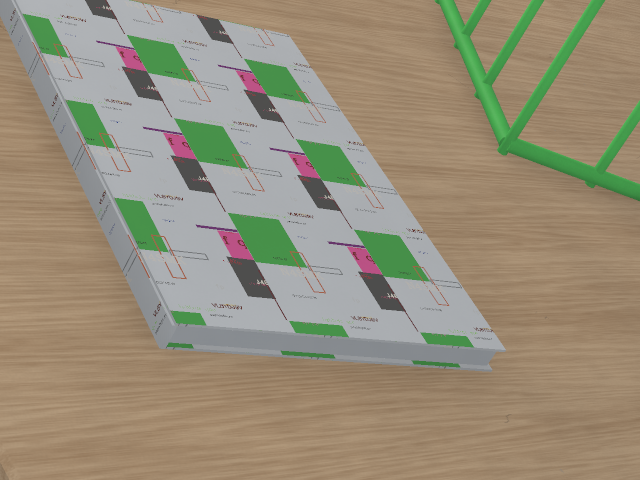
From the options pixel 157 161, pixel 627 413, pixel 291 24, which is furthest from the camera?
pixel 291 24

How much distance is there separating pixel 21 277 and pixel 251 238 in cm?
9.0

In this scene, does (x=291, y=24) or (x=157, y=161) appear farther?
(x=291, y=24)

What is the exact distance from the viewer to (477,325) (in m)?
0.555

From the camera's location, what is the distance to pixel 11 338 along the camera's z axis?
44.6cm

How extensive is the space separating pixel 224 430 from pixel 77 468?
0.056 meters

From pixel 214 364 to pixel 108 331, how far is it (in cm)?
3.5

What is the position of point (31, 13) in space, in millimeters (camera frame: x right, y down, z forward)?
(-108, -85, 585)

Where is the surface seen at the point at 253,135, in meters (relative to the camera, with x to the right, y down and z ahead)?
(-0.025, -0.039, 0.590)

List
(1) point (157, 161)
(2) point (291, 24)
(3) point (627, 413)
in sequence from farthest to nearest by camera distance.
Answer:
1. (2) point (291, 24)
2. (3) point (627, 413)
3. (1) point (157, 161)

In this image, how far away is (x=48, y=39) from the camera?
1.888 ft

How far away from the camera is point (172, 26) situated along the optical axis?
0.633 m

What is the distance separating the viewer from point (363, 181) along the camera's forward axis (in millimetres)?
602

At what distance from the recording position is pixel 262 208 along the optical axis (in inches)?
21.64

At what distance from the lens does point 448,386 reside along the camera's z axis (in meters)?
0.534

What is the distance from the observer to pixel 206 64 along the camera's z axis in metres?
0.620

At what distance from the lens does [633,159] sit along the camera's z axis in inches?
30.87

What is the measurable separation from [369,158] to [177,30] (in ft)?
0.308

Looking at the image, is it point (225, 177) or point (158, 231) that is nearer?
point (158, 231)

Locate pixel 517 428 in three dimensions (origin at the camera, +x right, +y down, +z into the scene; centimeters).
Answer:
(6.7, 6.4, 53.4)

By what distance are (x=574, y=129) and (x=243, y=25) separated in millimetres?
199

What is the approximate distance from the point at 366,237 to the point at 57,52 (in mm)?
131

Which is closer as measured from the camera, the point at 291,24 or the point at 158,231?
the point at 158,231
